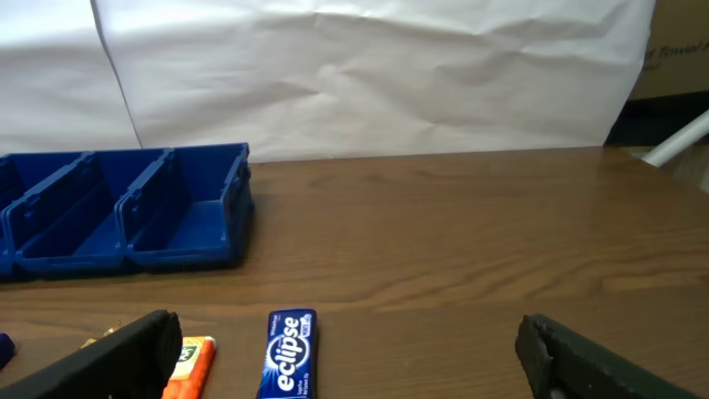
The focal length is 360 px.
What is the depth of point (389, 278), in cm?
36.5
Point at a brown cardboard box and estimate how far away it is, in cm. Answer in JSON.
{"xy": [676, 70], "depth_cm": 68.4}
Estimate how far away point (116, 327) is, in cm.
31.5
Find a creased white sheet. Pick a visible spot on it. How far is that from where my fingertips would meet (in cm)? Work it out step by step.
Where the fingertips would meet: pixel (353, 314), depth ~ 9.9 cm
Creased white sheet: pixel (311, 78), depth ~ 55.5 cm
Forward = object depth - fingertip depth = 55.5 - 9.9 = 45.6 cm
Right of the fingertips ~ -6.2 cm
Down from the fingertips ~ -22.2 cm
Total distance = sqrt(forward**2 + right**2 + down**2) = sqrt(45.6**2 + (-6.2)**2 + (-22.2)**2) = 51.1 cm
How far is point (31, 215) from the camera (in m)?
0.353
